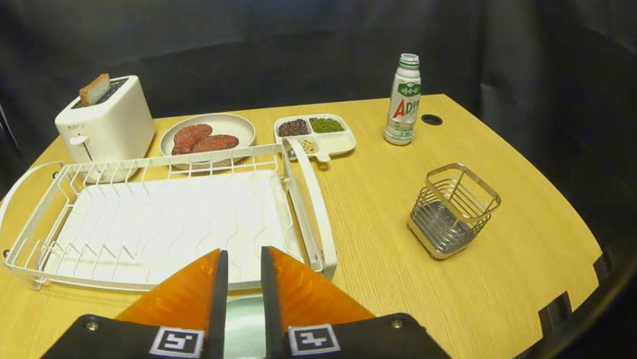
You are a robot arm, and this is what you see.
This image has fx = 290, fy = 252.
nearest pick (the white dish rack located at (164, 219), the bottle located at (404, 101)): the white dish rack
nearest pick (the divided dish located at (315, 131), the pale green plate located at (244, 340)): the pale green plate
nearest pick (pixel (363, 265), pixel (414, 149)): pixel (363, 265)
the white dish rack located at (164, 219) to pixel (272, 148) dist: 22.4cm
